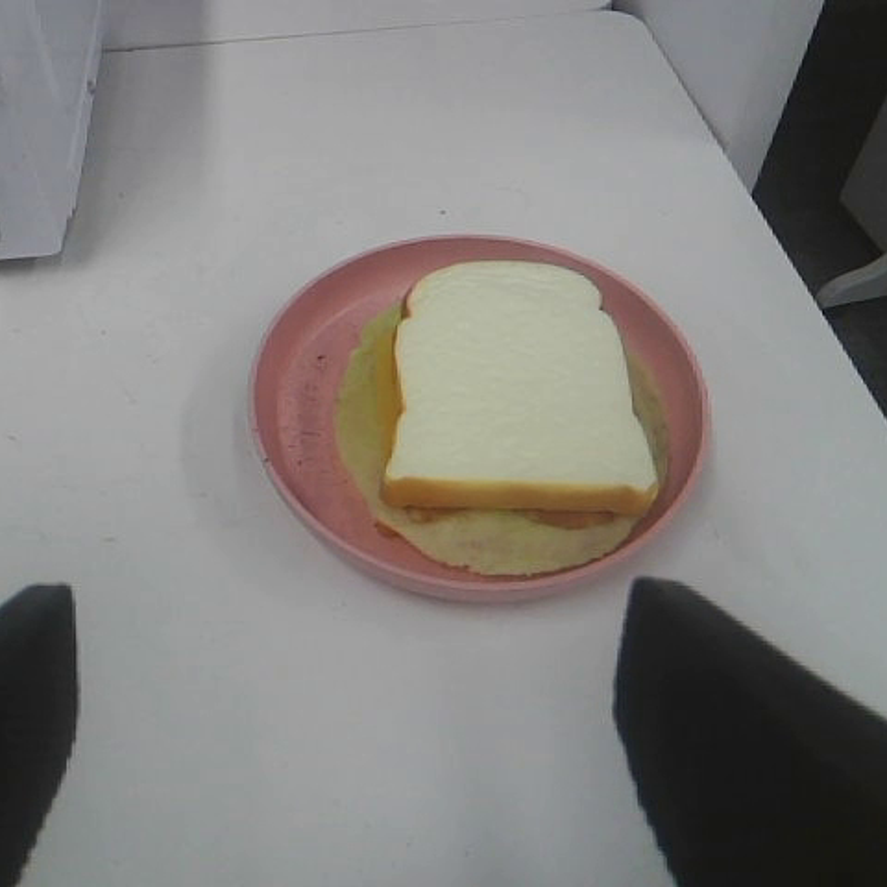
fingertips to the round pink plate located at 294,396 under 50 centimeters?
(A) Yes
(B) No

A

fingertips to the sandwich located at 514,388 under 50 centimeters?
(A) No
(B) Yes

B

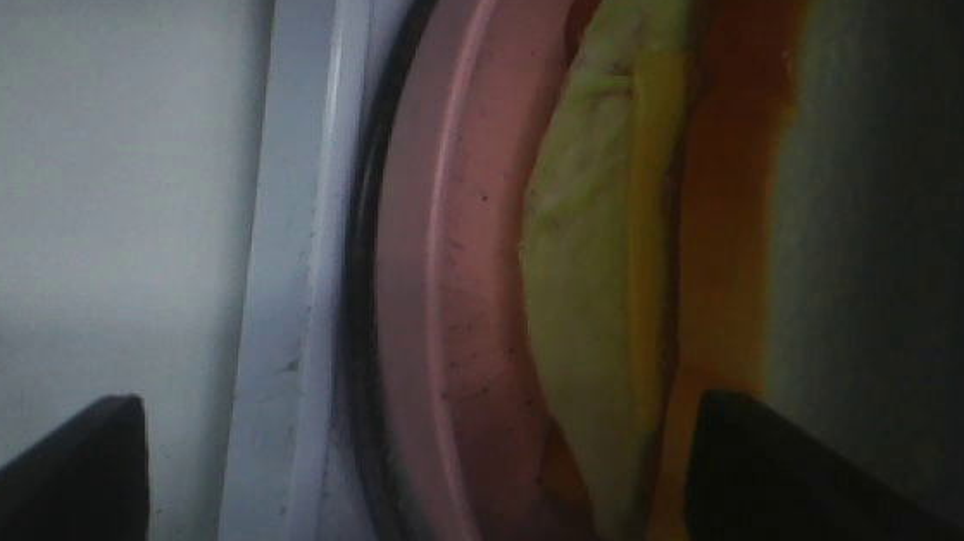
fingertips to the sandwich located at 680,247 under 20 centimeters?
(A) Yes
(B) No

A

